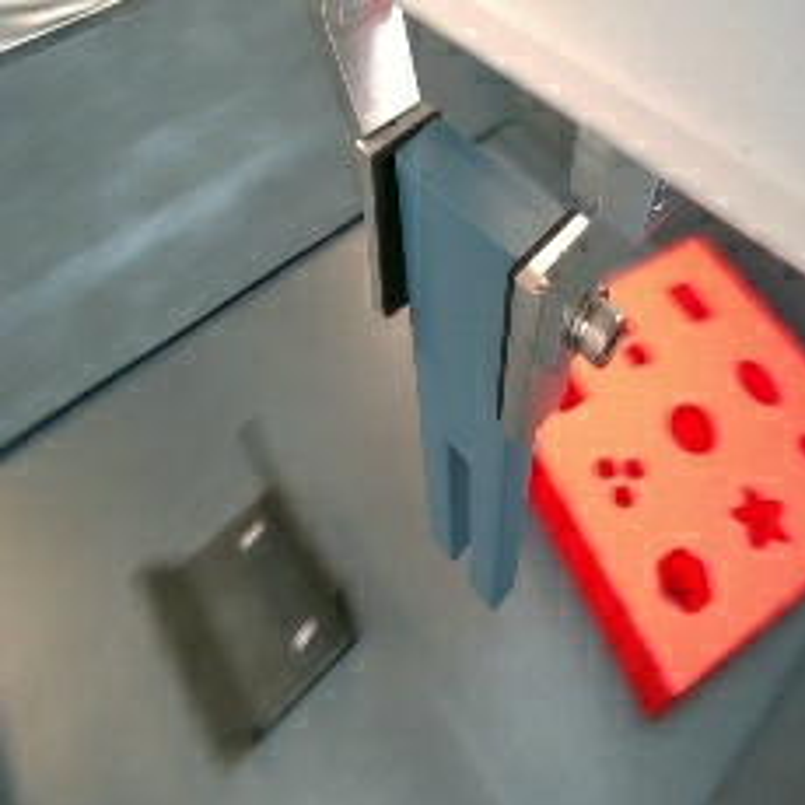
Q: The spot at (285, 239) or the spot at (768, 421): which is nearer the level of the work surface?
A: the spot at (285, 239)
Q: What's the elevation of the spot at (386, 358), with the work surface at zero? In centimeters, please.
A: 0.0 centimetres
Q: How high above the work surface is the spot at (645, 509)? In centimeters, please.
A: 5.0 centimetres
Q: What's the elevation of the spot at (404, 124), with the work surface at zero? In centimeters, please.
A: 30.8 centimetres
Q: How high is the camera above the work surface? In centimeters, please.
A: 38.4 centimetres
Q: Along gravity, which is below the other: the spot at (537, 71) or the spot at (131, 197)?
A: the spot at (131, 197)
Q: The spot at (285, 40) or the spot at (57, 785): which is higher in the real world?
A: the spot at (285, 40)
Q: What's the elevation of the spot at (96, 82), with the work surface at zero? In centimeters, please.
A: 12.1 centimetres
